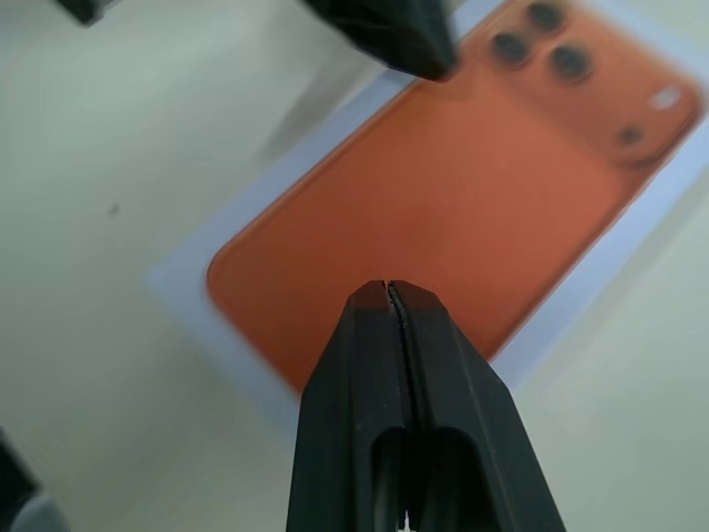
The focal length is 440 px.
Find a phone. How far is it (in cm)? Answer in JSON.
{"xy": [543, 74], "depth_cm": 13.5}
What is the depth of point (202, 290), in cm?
11.7
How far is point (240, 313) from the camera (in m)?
0.11
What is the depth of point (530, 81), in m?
0.14
